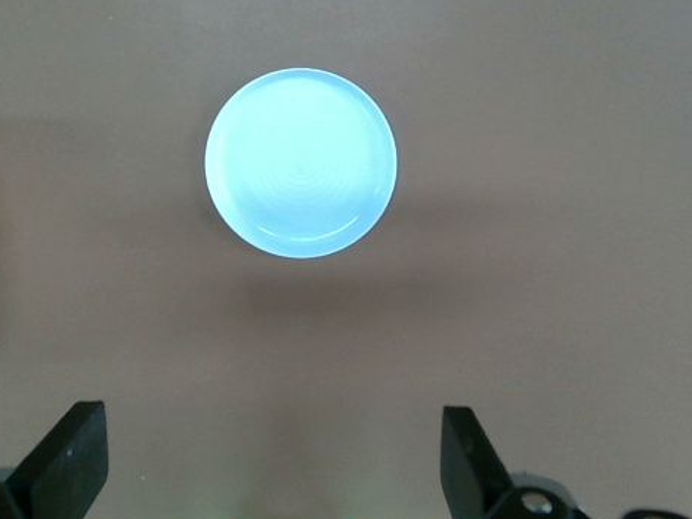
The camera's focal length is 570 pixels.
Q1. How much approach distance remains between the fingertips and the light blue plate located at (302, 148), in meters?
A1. 0.412

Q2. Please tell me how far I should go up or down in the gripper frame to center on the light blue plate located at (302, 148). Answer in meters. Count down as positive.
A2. -0.074

